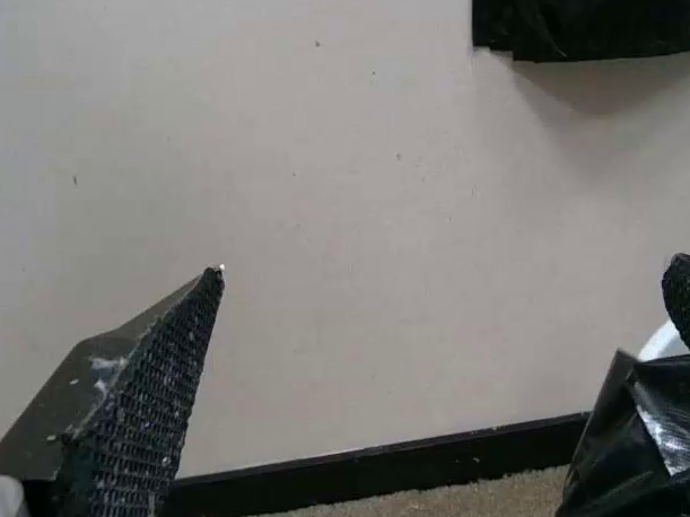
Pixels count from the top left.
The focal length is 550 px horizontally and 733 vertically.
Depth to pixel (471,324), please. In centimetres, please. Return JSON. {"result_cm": 63.1}
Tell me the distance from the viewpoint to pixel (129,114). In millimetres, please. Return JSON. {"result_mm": 563}
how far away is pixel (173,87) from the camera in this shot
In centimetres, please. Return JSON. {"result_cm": 55.3}
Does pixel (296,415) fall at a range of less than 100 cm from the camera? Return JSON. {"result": true}
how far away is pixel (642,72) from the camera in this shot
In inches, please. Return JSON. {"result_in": 20.9}
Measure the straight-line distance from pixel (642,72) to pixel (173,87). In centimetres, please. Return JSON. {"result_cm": 47.1}
